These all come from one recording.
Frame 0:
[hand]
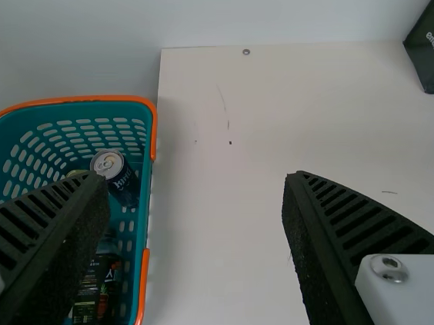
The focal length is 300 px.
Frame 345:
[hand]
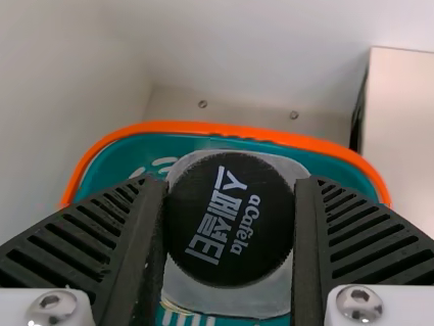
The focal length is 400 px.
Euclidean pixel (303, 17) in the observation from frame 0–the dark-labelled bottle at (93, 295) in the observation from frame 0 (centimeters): 59.7
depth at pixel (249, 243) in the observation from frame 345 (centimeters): 11.2
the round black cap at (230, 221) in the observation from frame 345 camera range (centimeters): 11.3
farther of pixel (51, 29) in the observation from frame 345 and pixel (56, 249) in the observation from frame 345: pixel (51, 29) in the observation from frame 345
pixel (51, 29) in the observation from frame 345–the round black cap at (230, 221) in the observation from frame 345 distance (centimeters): 37.9
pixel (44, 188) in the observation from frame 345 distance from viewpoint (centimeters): 44.9
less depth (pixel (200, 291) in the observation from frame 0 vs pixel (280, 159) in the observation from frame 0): pixel (200, 291) in the observation from frame 0
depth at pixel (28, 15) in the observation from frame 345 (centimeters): 38.4
